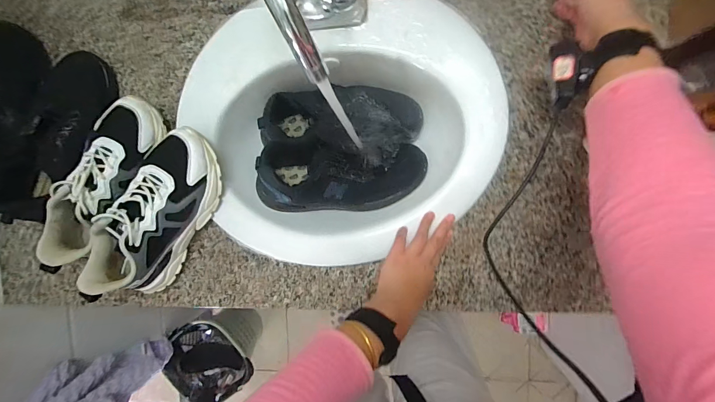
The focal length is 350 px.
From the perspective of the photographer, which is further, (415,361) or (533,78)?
(415,361)

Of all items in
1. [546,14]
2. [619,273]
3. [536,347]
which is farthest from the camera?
[536,347]

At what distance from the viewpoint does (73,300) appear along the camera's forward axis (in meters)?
0.652

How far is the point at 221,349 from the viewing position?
127.8 centimetres

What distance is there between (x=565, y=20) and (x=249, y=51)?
18.08 inches

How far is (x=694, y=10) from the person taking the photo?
1.599 ft

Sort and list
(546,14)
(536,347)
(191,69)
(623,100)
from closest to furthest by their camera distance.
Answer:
(623,100), (546,14), (191,69), (536,347)

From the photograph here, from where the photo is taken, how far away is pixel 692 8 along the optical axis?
19.22 inches

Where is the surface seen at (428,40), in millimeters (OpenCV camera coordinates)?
(102, -234, 510)

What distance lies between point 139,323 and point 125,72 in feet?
2.485

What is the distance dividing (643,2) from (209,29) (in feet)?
2.094

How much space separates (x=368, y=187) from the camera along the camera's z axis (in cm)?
56.8

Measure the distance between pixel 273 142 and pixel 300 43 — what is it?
0.785 feet

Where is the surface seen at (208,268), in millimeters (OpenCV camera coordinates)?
(-258, 117, 604)

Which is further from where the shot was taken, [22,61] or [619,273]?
[22,61]

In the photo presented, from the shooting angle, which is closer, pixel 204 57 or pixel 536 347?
pixel 204 57

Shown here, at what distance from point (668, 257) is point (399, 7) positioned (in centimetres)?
44.1

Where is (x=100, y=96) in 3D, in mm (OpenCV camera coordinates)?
(-417, -170, 561)

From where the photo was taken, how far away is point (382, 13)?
510mm

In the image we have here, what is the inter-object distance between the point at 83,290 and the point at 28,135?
25.0 cm

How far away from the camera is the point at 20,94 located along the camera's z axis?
21.30 inches

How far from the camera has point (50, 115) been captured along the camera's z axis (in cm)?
53.0

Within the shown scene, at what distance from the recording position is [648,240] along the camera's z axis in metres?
0.255
